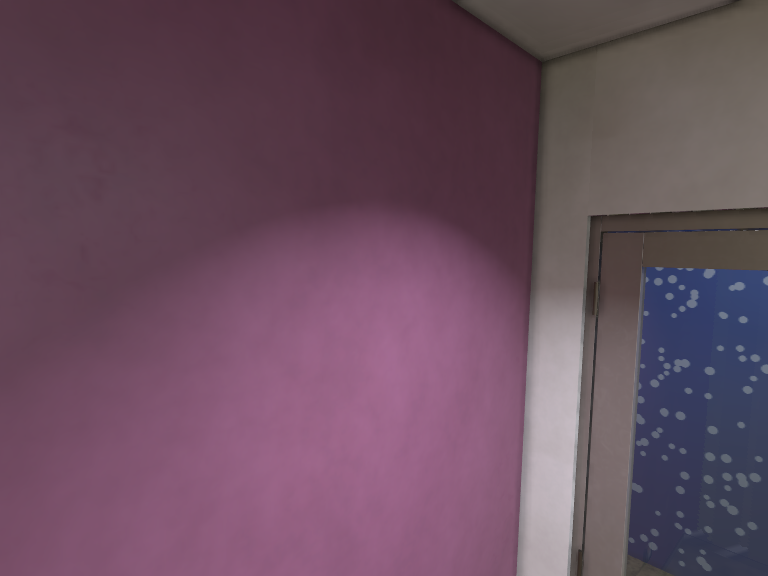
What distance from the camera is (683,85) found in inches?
46.10

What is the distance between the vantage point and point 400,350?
1073mm

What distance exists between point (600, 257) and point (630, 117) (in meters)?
0.402

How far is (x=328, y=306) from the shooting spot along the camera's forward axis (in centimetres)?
91.4

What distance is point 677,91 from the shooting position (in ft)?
3.874

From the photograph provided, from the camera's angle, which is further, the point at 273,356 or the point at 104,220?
the point at 273,356

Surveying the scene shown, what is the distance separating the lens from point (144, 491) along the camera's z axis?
692 mm

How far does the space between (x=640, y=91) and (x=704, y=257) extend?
0.488 meters

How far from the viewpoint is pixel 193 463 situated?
74.2cm

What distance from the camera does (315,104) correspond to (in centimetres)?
86.0

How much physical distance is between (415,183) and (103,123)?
2.119 ft

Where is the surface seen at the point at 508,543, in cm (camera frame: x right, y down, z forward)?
(41.9, 85.9, 150.7)

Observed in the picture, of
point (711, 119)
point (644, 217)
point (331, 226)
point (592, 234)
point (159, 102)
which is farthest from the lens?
point (592, 234)

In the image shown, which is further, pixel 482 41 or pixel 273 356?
pixel 482 41

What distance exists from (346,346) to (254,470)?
0.966ft

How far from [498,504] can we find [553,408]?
35.6 centimetres

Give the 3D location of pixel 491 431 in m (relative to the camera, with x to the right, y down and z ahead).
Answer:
(0.332, 0.443, 1.384)

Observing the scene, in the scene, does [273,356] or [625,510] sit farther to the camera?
[625,510]

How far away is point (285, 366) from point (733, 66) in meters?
1.274

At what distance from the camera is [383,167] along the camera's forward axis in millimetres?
994

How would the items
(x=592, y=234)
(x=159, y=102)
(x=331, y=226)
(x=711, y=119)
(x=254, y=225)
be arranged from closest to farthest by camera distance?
(x=159, y=102) < (x=254, y=225) < (x=331, y=226) < (x=711, y=119) < (x=592, y=234)

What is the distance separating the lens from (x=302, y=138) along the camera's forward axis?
2.773 feet

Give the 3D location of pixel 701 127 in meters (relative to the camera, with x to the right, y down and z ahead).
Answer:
(0.812, -0.410, 1.145)
